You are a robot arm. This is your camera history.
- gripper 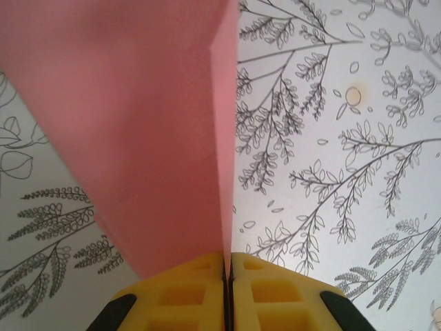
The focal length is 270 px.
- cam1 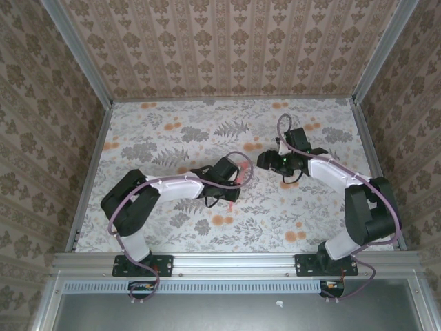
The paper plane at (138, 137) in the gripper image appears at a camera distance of 9.5 cm.
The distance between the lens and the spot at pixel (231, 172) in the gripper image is 10.9 cm.
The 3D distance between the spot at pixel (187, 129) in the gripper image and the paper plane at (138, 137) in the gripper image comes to 1.8 cm.
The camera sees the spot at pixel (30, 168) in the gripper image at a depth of 8.7 cm.
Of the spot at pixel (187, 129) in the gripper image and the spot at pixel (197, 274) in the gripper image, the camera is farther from the spot at pixel (187, 129) in the gripper image.
